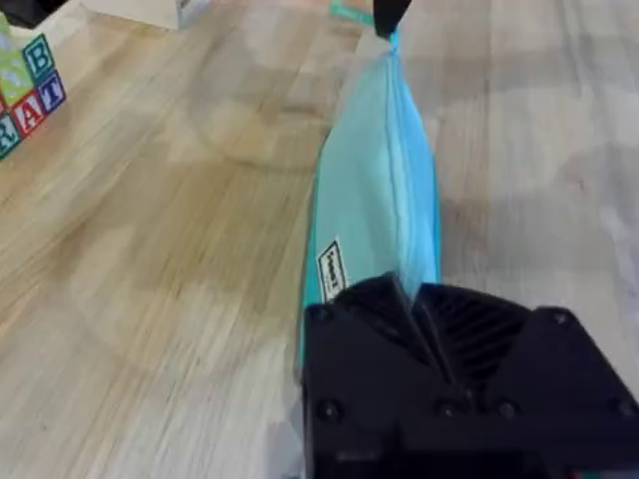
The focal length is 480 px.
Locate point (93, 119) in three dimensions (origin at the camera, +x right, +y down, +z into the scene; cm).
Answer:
(-18.8, -10.0, 39.8)

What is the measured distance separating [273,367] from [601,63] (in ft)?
1.567

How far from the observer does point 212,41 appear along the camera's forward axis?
1.600 feet

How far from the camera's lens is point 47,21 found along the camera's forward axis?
0.486m

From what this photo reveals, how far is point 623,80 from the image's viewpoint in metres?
0.504

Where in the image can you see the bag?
(376, 200)

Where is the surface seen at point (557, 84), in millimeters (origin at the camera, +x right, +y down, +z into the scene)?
(232, -152, 488)

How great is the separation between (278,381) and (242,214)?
0.415 ft

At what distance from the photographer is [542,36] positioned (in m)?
0.545

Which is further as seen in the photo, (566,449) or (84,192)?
(84,192)

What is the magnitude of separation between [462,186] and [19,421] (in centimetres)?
33.0

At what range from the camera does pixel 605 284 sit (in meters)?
0.337

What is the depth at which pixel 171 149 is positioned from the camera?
0.382m

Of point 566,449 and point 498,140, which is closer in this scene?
point 566,449

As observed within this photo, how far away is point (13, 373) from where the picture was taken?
259 millimetres

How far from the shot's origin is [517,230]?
360 millimetres

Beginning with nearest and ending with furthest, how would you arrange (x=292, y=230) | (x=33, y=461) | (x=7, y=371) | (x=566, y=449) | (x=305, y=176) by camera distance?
(x=566, y=449)
(x=33, y=461)
(x=7, y=371)
(x=292, y=230)
(x=305, y=176)

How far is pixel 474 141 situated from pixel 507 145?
2.8 centimetres
